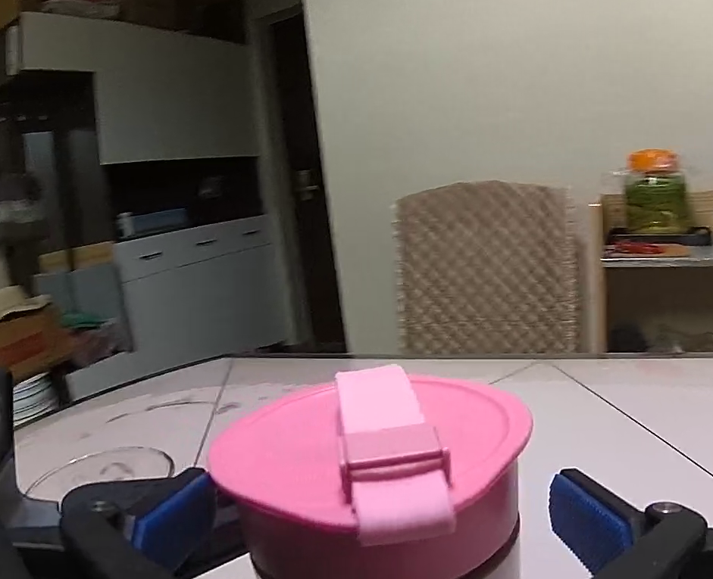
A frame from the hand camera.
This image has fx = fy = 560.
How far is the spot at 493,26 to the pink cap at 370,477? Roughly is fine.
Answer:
Roughly 1.4m.
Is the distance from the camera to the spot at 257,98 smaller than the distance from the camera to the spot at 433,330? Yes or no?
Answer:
No
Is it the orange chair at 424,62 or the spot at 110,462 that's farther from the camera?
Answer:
I can't tell, because I don't see any orange chair.
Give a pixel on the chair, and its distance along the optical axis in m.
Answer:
485,264, 1.3m
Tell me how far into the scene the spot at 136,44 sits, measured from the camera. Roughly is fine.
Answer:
Its depth is about 2.4m.
